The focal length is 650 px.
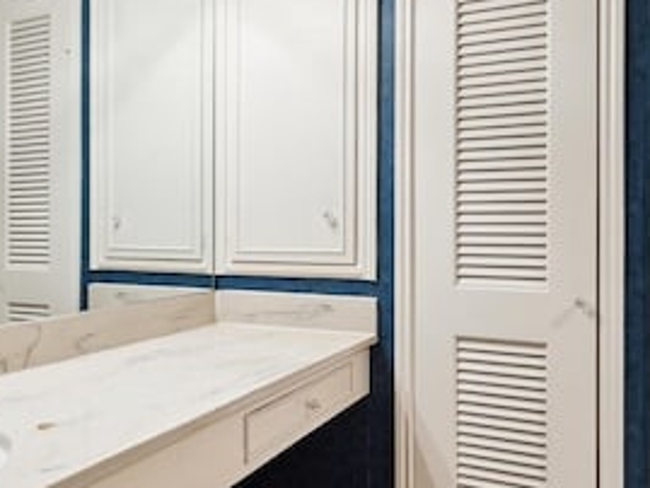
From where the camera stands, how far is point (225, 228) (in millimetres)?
2065

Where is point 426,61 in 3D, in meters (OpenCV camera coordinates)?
(0.27, -0.51, 1.79)

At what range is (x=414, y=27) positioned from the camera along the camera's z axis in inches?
71.0

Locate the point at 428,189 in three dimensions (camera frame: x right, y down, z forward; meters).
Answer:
(0.28, -0.15, 1.80)

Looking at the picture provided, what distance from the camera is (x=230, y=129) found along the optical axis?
2039 millimetres

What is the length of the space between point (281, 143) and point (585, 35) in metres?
0.88

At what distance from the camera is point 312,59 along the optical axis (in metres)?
1.92

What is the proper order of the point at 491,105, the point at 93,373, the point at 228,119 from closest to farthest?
the point at 93,373 < the point at 491,105 < the point at 228,119

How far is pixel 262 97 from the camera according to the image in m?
2.00

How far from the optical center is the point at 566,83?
5.41 feet

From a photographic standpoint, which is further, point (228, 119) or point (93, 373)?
point (228, 119)

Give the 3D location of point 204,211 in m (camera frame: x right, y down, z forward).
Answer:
(-0.39, -0.11, 2.06)

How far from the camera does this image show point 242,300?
206 centimetres

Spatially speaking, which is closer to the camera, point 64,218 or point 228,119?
point 64,218

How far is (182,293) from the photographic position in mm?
1994

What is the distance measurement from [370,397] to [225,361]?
526mm

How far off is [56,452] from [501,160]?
1.27 meters

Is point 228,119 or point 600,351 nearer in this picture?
point 600,351

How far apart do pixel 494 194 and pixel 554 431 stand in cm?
62

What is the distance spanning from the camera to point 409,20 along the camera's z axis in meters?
1.81

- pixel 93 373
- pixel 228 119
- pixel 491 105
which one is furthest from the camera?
pixel 228 119

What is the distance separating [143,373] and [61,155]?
60 centimetres

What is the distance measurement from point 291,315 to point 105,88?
2.80ft
